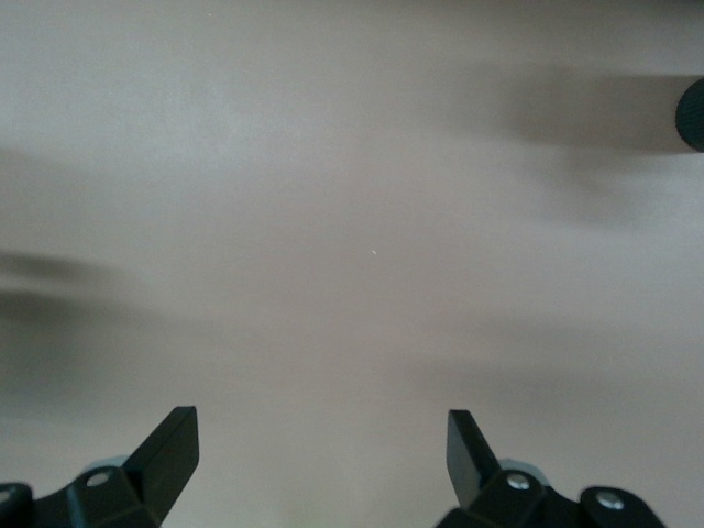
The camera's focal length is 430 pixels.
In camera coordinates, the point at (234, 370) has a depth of 0.623 m.
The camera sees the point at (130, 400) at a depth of 0.638 m.
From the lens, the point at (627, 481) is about 0.623 m away.
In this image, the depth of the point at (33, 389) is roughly 0.643 m.
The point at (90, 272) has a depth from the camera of 0.610 m.
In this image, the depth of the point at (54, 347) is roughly 0.630 m.
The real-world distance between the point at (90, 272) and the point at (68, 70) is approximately 0.275 m.
